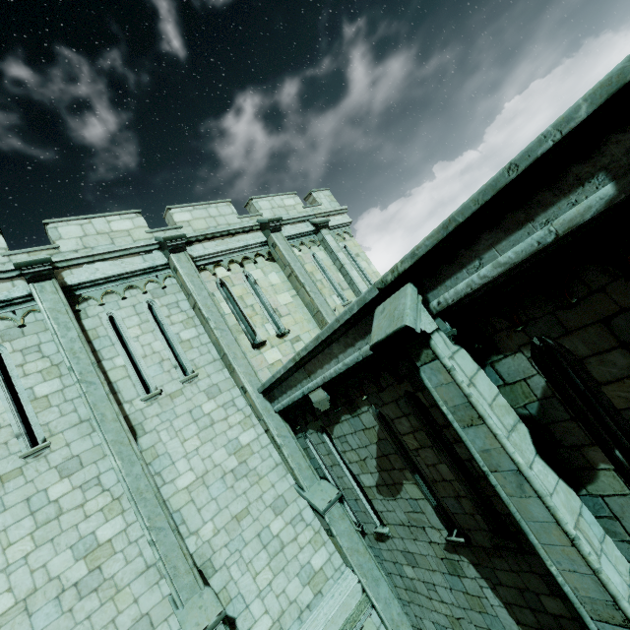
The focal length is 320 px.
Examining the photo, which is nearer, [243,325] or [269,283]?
[243,325]

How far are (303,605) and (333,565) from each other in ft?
3.29

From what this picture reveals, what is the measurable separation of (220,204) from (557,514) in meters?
11.8

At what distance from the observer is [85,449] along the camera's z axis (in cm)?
669

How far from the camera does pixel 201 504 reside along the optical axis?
7.02 m

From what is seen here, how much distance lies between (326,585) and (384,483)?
310 centimetres

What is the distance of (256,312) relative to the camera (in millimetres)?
10258

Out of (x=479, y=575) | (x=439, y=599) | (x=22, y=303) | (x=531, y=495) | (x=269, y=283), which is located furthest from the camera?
(x=269, y=283)

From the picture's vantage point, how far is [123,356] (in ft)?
25.7

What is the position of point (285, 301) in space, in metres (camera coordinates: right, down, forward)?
(-1.02, -0.46, 11.02)

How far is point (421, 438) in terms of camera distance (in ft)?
17.2

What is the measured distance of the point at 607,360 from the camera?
312 centimetres

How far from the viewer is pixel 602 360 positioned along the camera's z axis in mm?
3152

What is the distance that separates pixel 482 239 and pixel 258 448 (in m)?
7.18

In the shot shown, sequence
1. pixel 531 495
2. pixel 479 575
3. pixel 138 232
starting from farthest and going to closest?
pixel 138 232, pixel 479 575, pixel 531 495

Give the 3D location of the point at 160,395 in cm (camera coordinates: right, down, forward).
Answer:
(-381, 198, 779)

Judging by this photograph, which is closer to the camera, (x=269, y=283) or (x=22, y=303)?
(x=22, y=303)

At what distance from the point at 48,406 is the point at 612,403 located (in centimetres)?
948

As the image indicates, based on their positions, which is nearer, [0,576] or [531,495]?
[531,495]

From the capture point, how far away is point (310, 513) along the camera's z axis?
786 centimetres

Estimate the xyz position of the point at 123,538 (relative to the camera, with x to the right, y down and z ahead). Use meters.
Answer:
(-3.78, 4.42, 6.21)

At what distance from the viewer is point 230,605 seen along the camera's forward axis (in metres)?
6.35

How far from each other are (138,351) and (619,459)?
9081 millimetres
